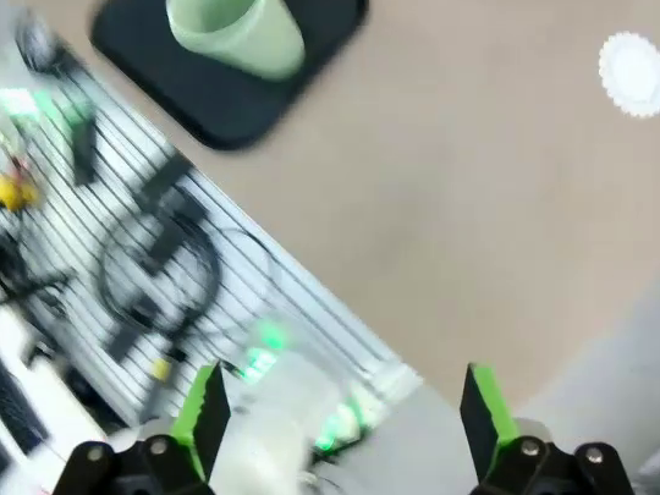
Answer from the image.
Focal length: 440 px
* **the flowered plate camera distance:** not in this picture
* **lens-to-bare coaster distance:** 37.8 cm
